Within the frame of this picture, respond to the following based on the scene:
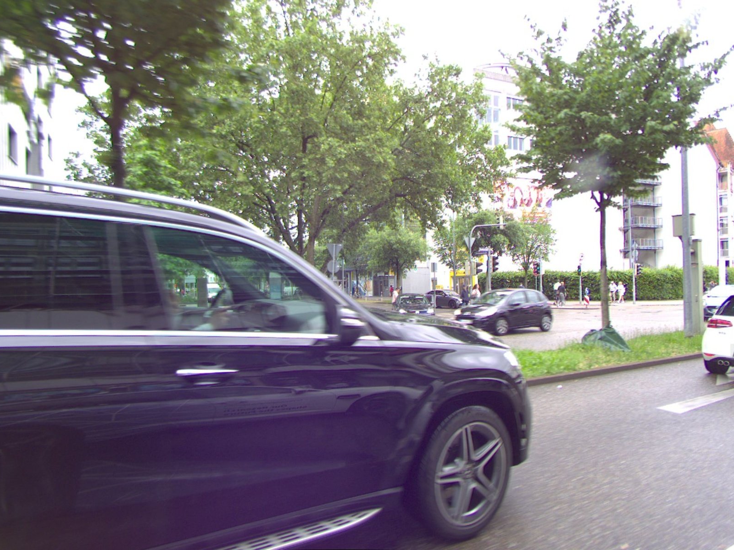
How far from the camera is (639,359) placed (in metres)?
8.75

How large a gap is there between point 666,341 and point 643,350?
1945 millimetres

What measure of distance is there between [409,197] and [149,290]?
102 ft

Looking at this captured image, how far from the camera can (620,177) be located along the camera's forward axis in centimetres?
980

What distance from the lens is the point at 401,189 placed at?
101ft

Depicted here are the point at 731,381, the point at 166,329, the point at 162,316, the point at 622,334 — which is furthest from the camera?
the point at 622,334

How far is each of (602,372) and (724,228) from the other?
69.5 meters

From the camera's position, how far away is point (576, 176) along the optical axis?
35.2ft

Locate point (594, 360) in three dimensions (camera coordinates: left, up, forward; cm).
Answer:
(-404, -147, 829)

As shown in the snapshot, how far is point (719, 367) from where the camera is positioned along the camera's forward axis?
7.59m

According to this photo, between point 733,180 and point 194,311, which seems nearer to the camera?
point 194,311

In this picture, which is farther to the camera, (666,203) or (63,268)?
(666,203)

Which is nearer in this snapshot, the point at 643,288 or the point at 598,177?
the point at 598,177

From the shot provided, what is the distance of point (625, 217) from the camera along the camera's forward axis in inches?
2516

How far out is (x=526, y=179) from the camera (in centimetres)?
1060

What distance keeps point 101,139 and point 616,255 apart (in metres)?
70.5

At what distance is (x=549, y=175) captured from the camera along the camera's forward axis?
993cm

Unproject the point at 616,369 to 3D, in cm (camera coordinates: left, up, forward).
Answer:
(-426, -155, 797)

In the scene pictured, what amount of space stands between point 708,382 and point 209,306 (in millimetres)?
7855

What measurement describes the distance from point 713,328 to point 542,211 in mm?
34029

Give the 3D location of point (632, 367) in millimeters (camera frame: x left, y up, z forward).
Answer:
(-4582, -1551, 8083)

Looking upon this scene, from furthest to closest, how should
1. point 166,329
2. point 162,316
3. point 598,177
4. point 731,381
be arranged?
point 598,177, point 731,381, point 162,316, point 166,329

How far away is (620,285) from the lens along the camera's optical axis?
38.0 m
